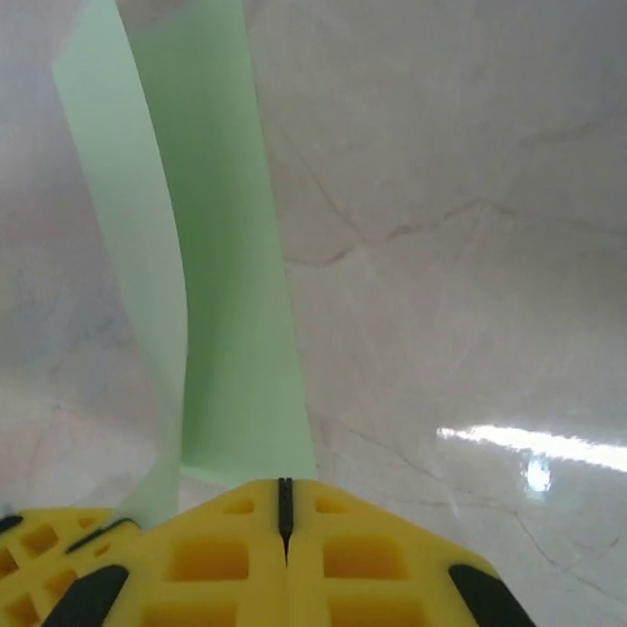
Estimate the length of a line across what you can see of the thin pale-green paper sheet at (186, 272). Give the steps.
True span ≈ 18.9 cm
Opposite edges: (147, 30), (220, 482)
Apparent span = √((220 - 147)² + (482 - 30)²) = 458 px
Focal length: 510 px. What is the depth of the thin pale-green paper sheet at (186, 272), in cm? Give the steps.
Depth = focal length · true span / apparent span = 510 · 18.9 / 458 = 21.0 cm
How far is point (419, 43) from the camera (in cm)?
12.8
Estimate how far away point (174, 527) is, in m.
0.073
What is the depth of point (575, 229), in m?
0.116
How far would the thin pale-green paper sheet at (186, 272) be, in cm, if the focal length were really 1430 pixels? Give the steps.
Depth = focal length · true span / apparent span = 1430 · 18.9 / 458 = 59.0 cm
